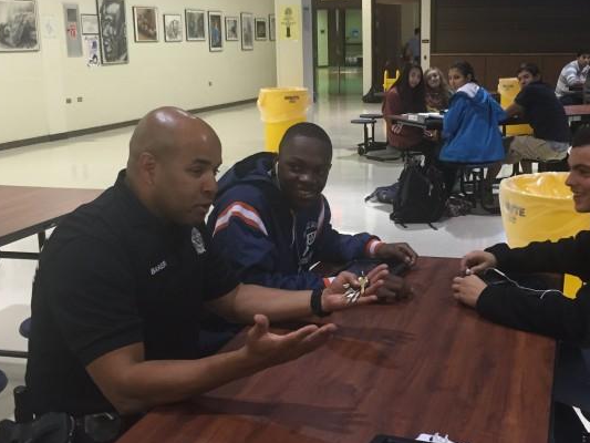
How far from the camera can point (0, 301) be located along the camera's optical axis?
5.03 meters

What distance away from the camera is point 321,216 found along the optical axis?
2859 millimetres

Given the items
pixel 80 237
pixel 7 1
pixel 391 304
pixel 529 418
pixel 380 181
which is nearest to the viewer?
pixel 529 418

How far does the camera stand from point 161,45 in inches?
565

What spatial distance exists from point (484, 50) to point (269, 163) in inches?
521

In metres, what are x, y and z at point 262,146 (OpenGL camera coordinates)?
(-0.44, 1.05, -11.12)

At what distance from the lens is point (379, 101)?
54.2 ft

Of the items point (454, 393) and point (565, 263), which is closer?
point (454, 393)

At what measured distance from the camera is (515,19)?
48.1ft

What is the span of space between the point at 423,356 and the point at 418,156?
734cm

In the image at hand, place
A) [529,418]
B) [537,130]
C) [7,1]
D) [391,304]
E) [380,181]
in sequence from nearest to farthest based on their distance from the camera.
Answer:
[529,418], [391,304], [537,130], [380,181], [7,1]

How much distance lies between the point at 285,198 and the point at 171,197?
767 mm

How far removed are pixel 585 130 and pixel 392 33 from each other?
61.4 ft

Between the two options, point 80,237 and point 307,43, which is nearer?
point 80,237

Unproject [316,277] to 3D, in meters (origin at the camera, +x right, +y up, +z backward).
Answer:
(0.07, -0.17, -2.41)

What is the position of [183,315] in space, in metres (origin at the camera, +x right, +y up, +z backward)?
(-0.29, -0.24, -2.07)

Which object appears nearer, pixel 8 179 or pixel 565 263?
pixel 565 263

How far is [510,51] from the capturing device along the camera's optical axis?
14821mm

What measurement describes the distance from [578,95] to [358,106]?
6891 millimetres

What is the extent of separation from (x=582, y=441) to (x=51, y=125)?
10.7 m

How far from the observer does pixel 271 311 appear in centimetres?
219

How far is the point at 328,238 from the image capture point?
9.43 feet

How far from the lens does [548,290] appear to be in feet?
7.26
